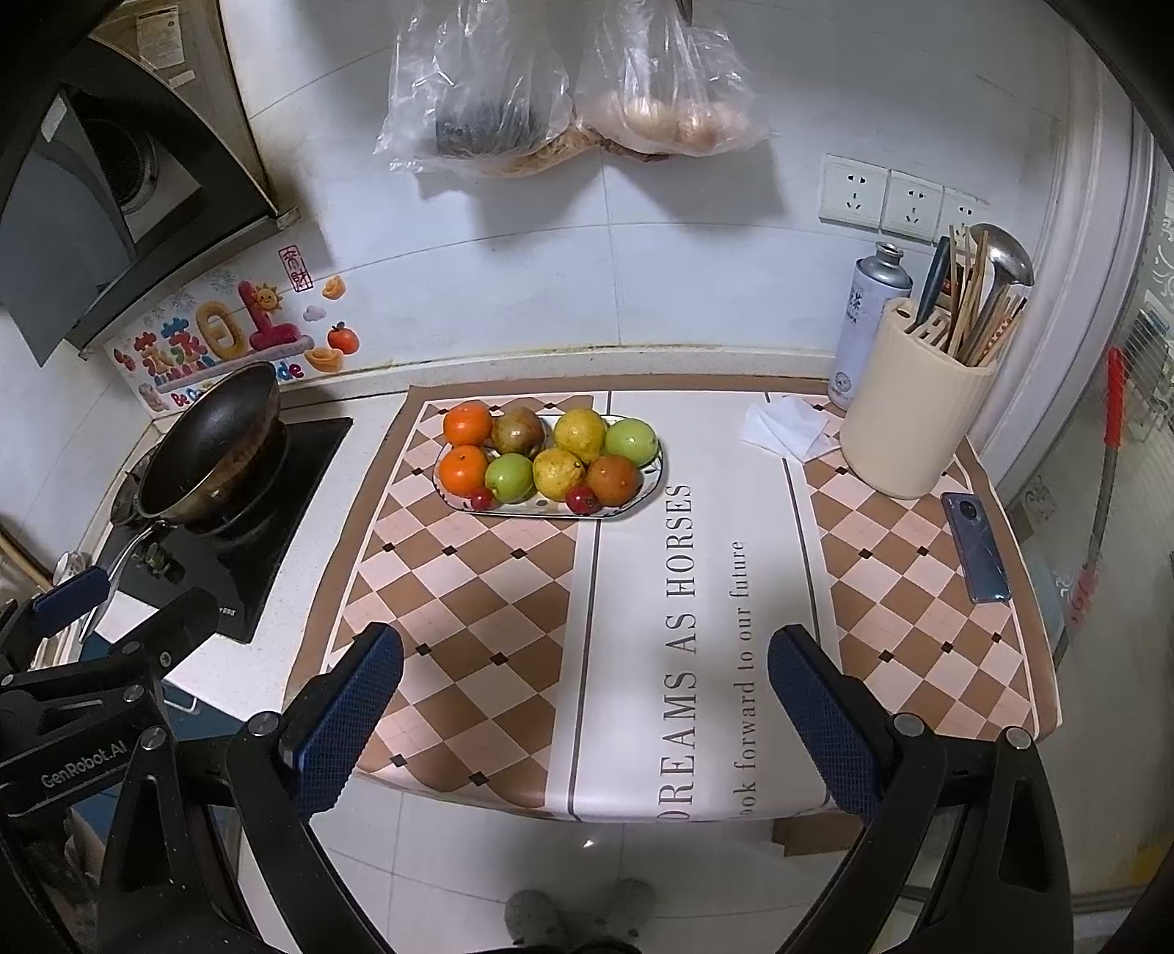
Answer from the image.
[request] Give me the width of the reddish-orange fruit at (611,479), please.
[reply] Approx. 52 millimeters
[request] Which sits in front relative to the camera, the oval plate at (646,494) or the wok at (213,441)?
[reply] The oval plate
[request] The cream utensil holder at (914,412) and the reddish-orange fruit at (611,479): distance?
[reply] Approx. 344 millimeters
[request] I'd like the distance from the camera to the brownish fruit at (518,431).
[reply] Approx. 525 millimeters
